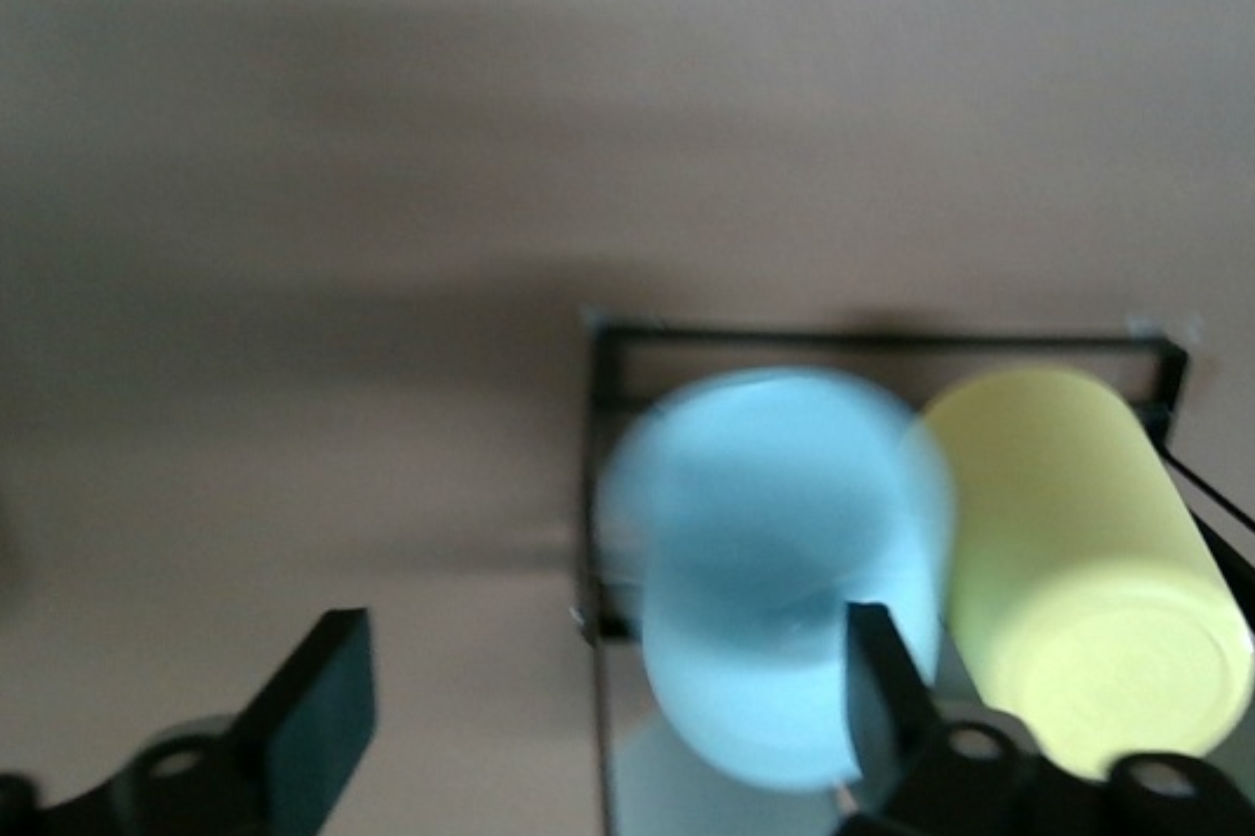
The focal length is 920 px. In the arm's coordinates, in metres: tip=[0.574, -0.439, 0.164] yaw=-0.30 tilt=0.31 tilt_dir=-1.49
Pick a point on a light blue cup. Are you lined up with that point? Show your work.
Light blue cup: pixel (768, 564)
Where the gripper would land: (582, 291)
Gap right in the picture ~ 0.035 m
Gap up in the picture ~ -0.009 m
Picture right, in the arm's axes = (cos(yaw), sin(yaw)) = (cos(-0.30), sin(-0.30)) = (0.955, -0.296)
Picture up, in the arm's axes = (-sin(yaw), cos(yaw)) = (0.296, 0.955)
Move = gap right * picture right + gap up * picture up = 0.035 * (0.955, -0.296) + (-0.009) * (0.296, 0.955) = (0.031, -0.019) m
Goal = tip + move = (0.574, -0.439) + (0.031, -0.019) = (0.605, -0.458) m
Distance to move = sqrt(0.031**2 + (-0.019)**2) = 0.036 m
Lined up (within 0.02 m)? 0.036 >= 0.02, so no
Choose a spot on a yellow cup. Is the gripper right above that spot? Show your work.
Yellow cup: pixel (1074, 564)
Where the gripper would land: (582, 291)
Gap right in the picture ~ 0.104 m
Gap up in the picture ~ -0.014 m
Picture right, in the arm's axes = (cos(yaw), sin(yaw)) = (cos(-0.30), sin(-0.30)) = (0.955, -0.296)
Picture up, in the arm's axes = (-sin(yaw), cos(yaw)) = (0.296, 0.955)
Move = gap right * picture right + gap up * picture up = 0.104 * (0.955, -0.296) + (-0.014) * (0.296, 0.955) = (0.095, -0.044) m
Goal = tip + move = (0.574, -0.439) + (0.095, -0.044) = (0.669, -0.483) m
Distance to move = sqrt(0.095**2 + (-0.044)**2) = 0.105 m
Lined up (within 0.02 m)? 0.105 >= 0.02, so no
